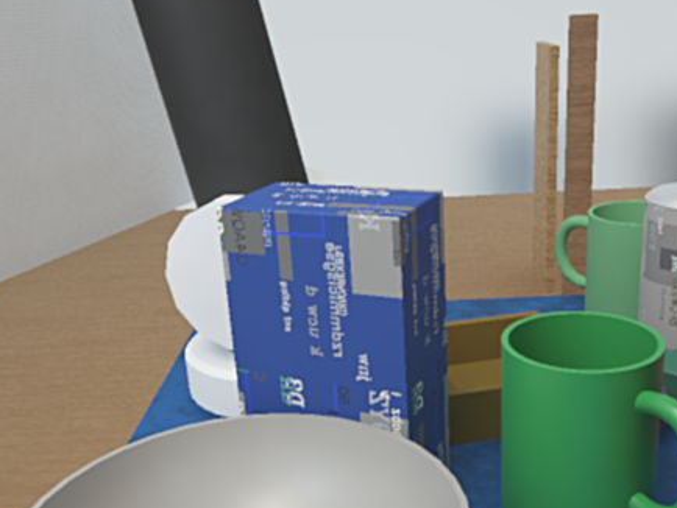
Depth of the box near (340, 306) from the viewer? Tell me briefly. Looking through the camera, the box near (340, 306) is about 39.9 centimeters away.
Point (367, 438): more than 30 centimeters from the lens or not? True or false? True.
Is the mug near (590, 433) less than 20 centimeters out from the lens? True or false? False.
How far away does point (239, 276) sit from the point where this was shot? Tell me briefly. Seen from the camera, point (239, 276) lies at a depth of 42.1 centimeters.
